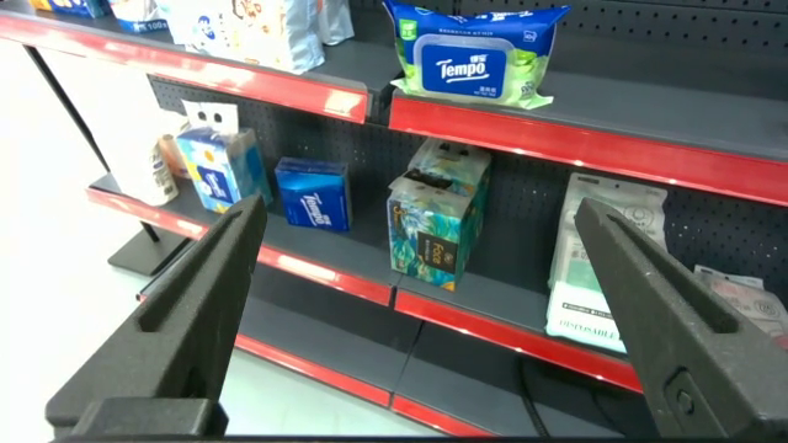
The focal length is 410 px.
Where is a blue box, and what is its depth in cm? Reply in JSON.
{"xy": [313, 182], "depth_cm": 80.2}
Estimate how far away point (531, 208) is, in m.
0.869
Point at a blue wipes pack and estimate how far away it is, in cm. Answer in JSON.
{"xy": [474, 57], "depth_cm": 43.9}
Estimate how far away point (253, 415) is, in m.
1.052
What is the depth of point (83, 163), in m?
1.770
